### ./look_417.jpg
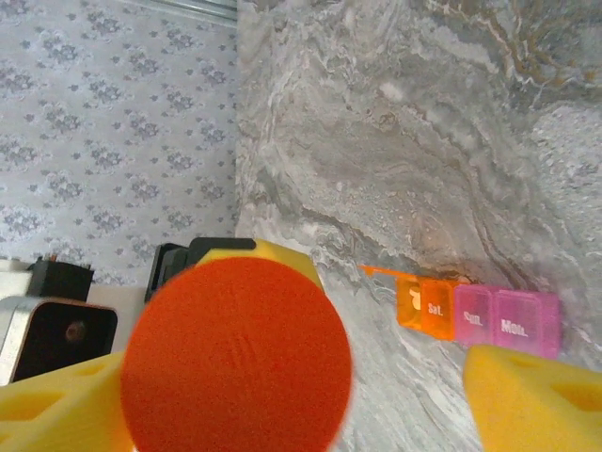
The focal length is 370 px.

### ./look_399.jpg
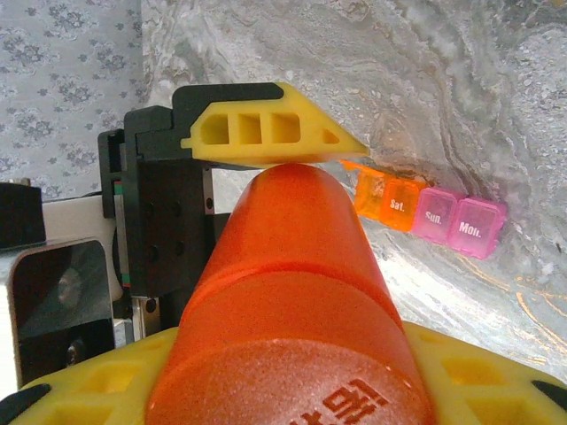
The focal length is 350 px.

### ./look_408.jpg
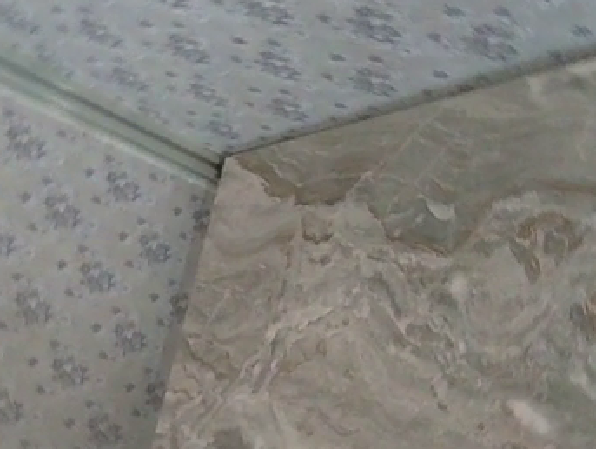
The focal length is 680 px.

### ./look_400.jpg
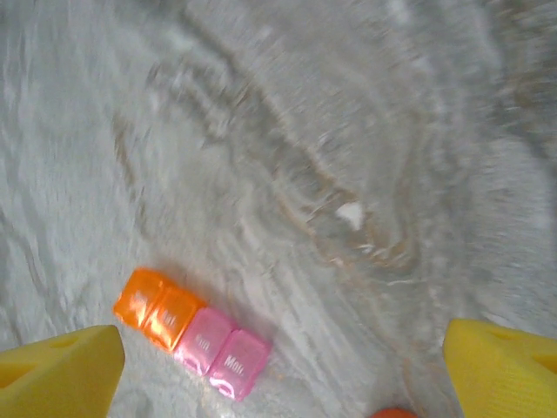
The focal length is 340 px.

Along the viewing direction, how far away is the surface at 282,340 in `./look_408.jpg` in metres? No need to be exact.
roughly 0.65 metres
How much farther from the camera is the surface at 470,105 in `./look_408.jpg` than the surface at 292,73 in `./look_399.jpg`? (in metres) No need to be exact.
0.23 metres
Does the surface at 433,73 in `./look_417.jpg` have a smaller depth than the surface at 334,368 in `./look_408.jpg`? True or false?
true
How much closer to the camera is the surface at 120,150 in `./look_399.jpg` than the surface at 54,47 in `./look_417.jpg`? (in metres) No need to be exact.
0.47 metres
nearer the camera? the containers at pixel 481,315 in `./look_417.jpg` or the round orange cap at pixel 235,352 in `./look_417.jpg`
the round orange cap
